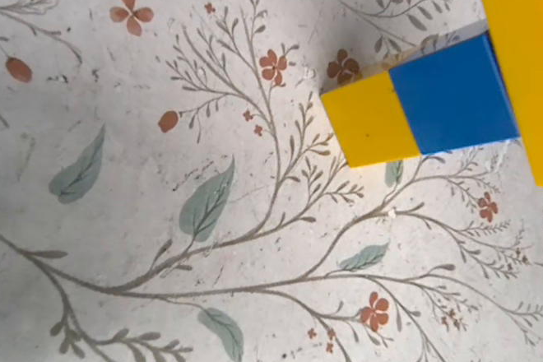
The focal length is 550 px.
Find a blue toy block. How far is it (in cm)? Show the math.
Position in the image: (451, 87)
Edge pixels: (437, 50), (469, 147)
Size in pixels = √((469 − 437)² + (147 − 50)²) = 102 px
Physical size ≈ 3.1 cm
Distance from the camera = focal length × physical size / size in pixels = 550 × 3.1 / 102 = 16.7 cm
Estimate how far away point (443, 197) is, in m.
0.259
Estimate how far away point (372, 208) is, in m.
0.236
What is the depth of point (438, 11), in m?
0.268
